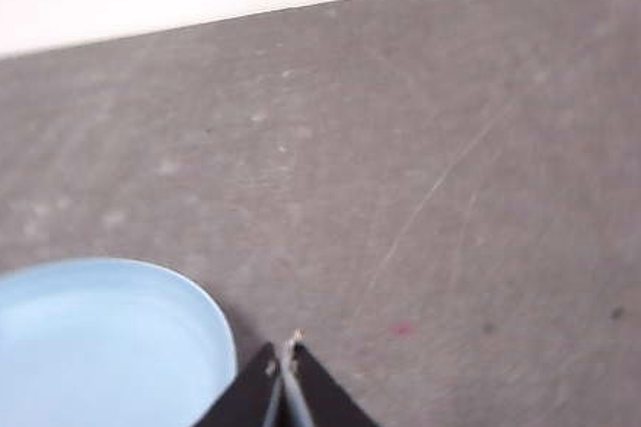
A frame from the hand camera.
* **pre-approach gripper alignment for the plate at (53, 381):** 4.3 inches to the left, 4.2 inches down
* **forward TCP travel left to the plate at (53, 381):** 5.9 inches
